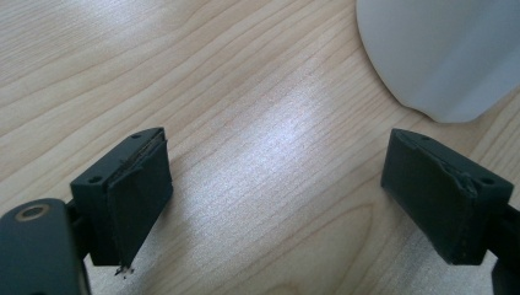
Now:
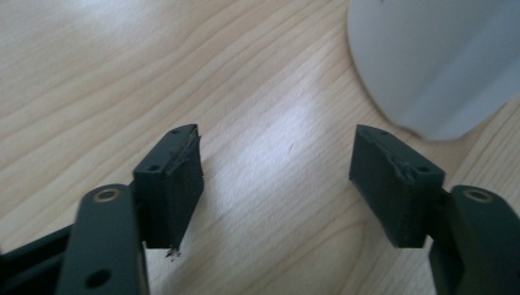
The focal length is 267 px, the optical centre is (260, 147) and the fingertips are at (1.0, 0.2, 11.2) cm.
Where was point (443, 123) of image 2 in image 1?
[454, 106]
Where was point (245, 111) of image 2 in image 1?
[246, 92]
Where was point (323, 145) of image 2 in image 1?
[327, 126]
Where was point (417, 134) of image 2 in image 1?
[429, 116]
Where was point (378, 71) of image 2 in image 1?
[389, 51]
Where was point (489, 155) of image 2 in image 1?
[505, 140]
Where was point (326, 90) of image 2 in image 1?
[334, 70]
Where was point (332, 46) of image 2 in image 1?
[341, 27]
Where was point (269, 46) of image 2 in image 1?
[275, 26]
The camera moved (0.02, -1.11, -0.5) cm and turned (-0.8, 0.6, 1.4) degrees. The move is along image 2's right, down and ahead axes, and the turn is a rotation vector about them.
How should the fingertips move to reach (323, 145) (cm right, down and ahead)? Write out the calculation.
In image 1: (327, 126)
Lens distortion: small
With the camera's turn undone = (327, 126) rotated by (0.8, -0.6, -1.4) degrees = (324, 121)
Parallax in y = 121 - 145 = -24 px
Pixels from centre = 121 - 147 = -26 px
Depth = (focal length * move down - pixels from centre * move ahead) / parallax = (267 * (-1.11) - (-26) * (-0.5)) / (-24) = (-296.37 - 13) / (-24) = -309.37 / (-24) = 12.9 cm
Right of the camera = (x - centre x) * depth / focal length = (323 - 260) * 12.9 / 267 = 3.0 cm
Down from the camera = (y - centre y) * depth / focal length = (145 - 147) * 12.9 / 267 = -0.1 cm
From the fingertips = (right, down, depth) - fingertips = (3.0, -0.1, 12.9) - (1.0, 0.2, 11.2) = (2.0, -0.3, 1.7) cm
Between the fingers? no
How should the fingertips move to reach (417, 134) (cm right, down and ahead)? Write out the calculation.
In image 1: (429, 116)
Lens distortion: small
With the camera's turn undone = (429, 116) rotated by (0.8, -0.6, -1.4) degrees = (425, 108)
Parallax in y = 108 - 134 = -26 px
Pixels from centre = 108 - 147 = -39 px
Depth = (focal length * move down - pixels from centre * move ahead) / parallax = (267 * (-1.11) - (-39) * (-0.5)) / (-26) = (-296.37 - 19.5) / (-26) = -315.87 / (-26) = 12.1 cm
Right of the camera = (x - centre x) * depth / focal length = (417 - 260) * 12.1 / 267 = 7.1 cm
Down from the camera = (y - centre y) * depth / focal length = (134 - 147) * 12.1 / 267 = -0.6 cm
From the fingertips = (right, down, depth) - fingertips = (7.1, -0.6, 12.1) - (1.0, 0.2, 11.2) = (6.1, -0.8, 0.9) cm
Between the fingers? no
